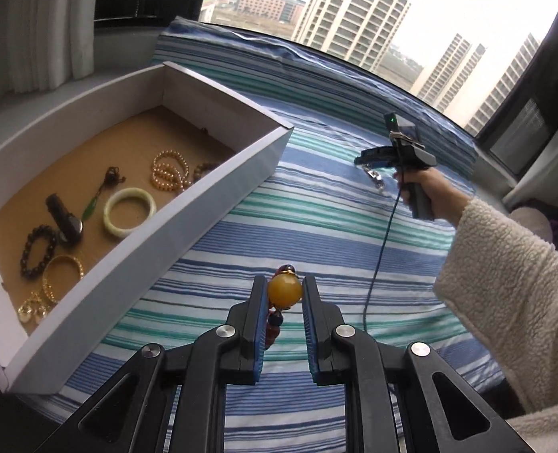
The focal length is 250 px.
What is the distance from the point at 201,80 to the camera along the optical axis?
0.362m

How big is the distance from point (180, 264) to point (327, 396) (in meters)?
0.247

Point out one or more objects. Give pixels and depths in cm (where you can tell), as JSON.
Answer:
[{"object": "amber bead bracelet", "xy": [283, 293]}, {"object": "white cardboard box", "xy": [189, 204], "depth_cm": 22.6}]

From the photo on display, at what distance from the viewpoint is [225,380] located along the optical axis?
67 mm

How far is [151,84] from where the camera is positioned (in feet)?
1.261

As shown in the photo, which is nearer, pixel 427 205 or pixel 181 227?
pixel 181 227

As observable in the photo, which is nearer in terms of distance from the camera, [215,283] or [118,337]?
[118,337]

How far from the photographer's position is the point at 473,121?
2.655 feet

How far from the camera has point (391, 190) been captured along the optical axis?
0.526m

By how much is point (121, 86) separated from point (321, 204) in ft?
1.415

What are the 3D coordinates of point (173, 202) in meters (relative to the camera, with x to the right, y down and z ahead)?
(-0.101, -0.023, 0.219)

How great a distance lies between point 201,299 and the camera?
0.273 metres

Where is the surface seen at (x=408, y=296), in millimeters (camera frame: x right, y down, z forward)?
(220, 122, 369)

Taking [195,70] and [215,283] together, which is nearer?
[215,283]

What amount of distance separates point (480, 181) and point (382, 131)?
2.073ft

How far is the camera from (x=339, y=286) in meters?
0.342

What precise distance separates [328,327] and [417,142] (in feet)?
1.479

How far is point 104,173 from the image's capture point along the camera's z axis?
314 mm
